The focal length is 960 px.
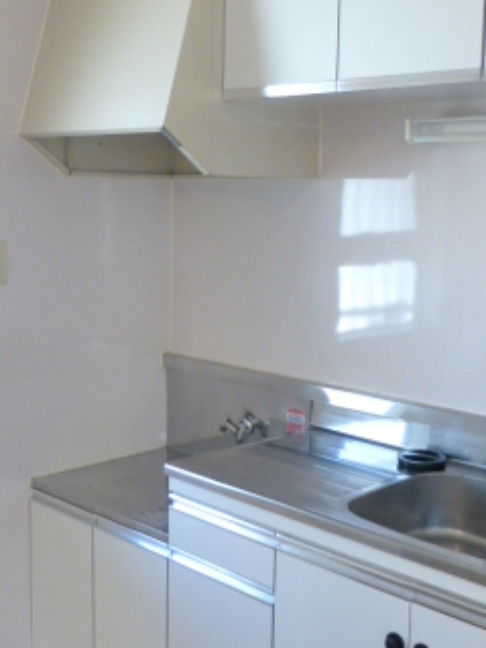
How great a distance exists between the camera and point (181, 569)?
101 inches

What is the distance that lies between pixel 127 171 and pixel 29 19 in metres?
0.55

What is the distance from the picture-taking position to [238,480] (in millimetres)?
2440

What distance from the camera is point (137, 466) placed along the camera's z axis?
3211mm

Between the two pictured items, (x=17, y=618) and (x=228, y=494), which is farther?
(x=17, y=618)

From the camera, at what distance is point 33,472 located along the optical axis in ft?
10.0

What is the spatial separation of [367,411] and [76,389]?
3.22ft

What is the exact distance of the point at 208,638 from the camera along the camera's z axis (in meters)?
2.49

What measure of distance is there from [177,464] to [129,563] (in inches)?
15.0

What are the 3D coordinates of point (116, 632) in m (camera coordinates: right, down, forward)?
(-0.36, 0.88, 2.78)

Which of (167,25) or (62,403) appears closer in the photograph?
(167,25)

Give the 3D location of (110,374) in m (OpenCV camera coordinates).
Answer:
(-0.44, 0.17, 3.22)

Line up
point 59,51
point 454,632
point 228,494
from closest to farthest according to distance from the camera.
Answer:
point 454,632 → point 228,494 → point 59,51

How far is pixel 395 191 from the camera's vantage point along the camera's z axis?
2.62 meters

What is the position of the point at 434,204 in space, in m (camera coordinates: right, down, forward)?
(0.50, -0.32, 2.53)

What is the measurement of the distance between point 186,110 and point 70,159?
67 cm

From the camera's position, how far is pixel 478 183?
2432mm

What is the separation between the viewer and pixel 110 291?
10.4ft

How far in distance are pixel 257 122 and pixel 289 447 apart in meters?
0.94

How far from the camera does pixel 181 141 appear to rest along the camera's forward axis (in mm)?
2433

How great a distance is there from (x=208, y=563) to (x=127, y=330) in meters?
1.01

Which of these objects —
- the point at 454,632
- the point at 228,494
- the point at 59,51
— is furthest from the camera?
the point at 59,51

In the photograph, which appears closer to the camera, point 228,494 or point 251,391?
point 228,494
